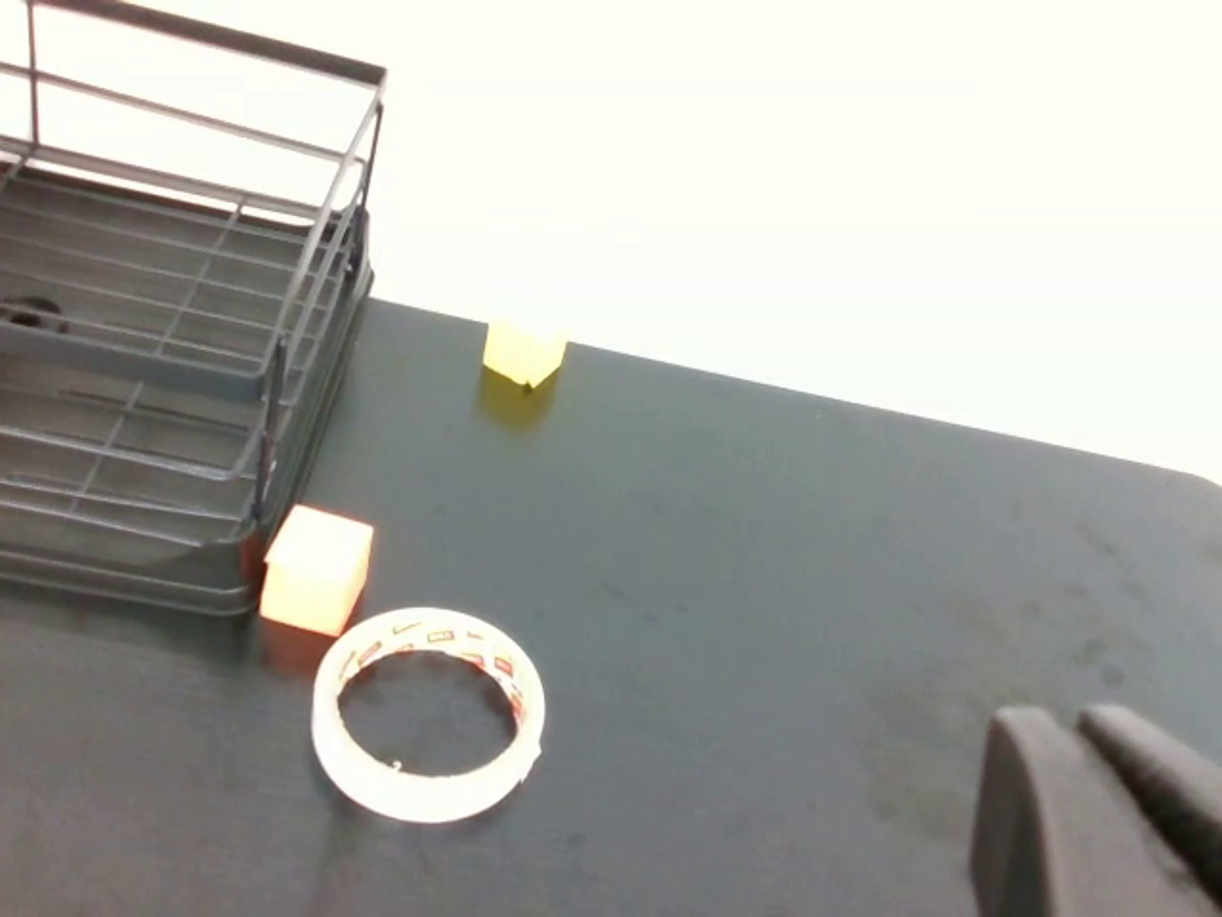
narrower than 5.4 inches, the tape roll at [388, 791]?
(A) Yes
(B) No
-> A
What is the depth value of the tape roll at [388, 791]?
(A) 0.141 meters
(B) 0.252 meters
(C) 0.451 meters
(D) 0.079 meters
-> C
